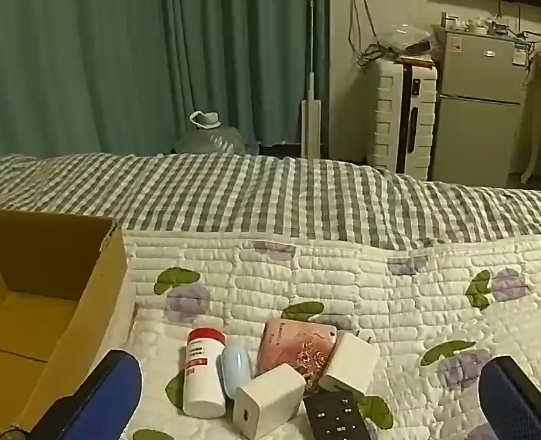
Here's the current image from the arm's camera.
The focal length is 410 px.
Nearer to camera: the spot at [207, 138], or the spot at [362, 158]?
Looks like the spot at [207, 138].

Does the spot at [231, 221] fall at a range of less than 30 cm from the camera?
no

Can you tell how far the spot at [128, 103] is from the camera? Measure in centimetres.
Close to 181.3 cm.

